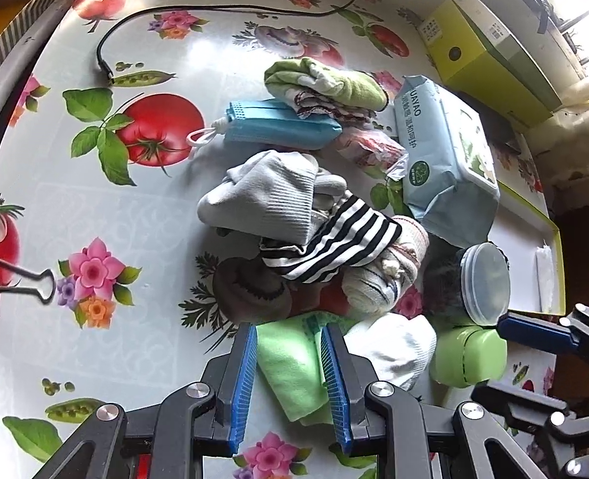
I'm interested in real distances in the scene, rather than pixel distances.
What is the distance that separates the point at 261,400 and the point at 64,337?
0.464 feet

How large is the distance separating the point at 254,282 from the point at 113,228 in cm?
10.4

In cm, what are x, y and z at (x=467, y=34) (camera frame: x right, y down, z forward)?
(25.9, -30.9, 31.7)

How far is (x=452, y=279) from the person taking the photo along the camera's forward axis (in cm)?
23.1

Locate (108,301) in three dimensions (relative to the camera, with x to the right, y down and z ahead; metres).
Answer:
(-0.119, 0.038, 0.164)

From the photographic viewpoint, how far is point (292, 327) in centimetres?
19.7

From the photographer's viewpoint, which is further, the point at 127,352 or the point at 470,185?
the point at 470,185

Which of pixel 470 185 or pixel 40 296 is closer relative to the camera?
pixel 40 296

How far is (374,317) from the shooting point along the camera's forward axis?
0.659 ft

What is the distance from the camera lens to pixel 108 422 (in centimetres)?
5.7

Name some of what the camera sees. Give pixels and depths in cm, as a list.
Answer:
- blue face mask pack [279,125]: 20.6 cm
- striped sock [333,236]: 20.3 cm
- table [58,201]: 16.2 cm
- green rolled cloth [328,81]: 18.5 cm
- white sock [391,349]: 18.3 cm
- light green cloth [288,368]: 18.0 cm

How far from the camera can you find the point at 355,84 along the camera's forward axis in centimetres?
20.9

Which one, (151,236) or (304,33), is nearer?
(151,236)

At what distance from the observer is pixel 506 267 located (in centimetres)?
23.0

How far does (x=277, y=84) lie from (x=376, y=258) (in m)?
0.14

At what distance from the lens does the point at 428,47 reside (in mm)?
399

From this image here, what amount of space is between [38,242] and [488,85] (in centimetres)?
58.8

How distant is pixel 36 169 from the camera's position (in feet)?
0.52
